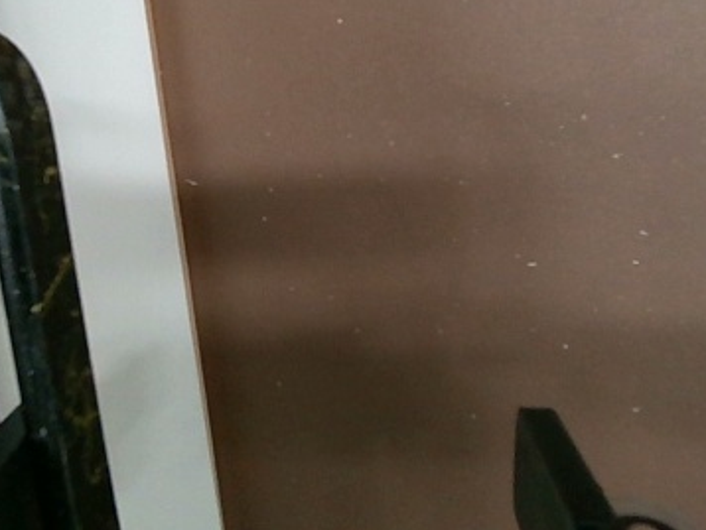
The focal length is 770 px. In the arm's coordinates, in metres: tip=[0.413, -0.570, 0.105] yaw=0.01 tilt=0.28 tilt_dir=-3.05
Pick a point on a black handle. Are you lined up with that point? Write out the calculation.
Black handle: at (18, 233)
Spot straight below the gripper: (399, 299)
Gap right in the image ≈ -0.026 m
Gap up in the image ≈ 0.057 m
Image right, in the arm's axes = (cos(yaw), sin(yaw)) = (cos(0.01), sin(0.01)) = (1.000, 0.010)
Image up, in the arm's axes = (-sin(yaw), cos(yaw)) = (-0.010, 1.000)
Move = gap right × image right + gap up × image up = -0.026 × (1.000, 0.010) + 0.057 × (-0.010, 1.000) = (-0.027, 0.057) m
Goal = tip + move = (0.413, -0.570) + (-0.027, 0.057) = (0.386, -0.513) m
Length of the move = √((-0.027)² + 0.057²) = 0.063 m
Lined up (within 0.02 m)? 0.063 ≥ 0.02, so no
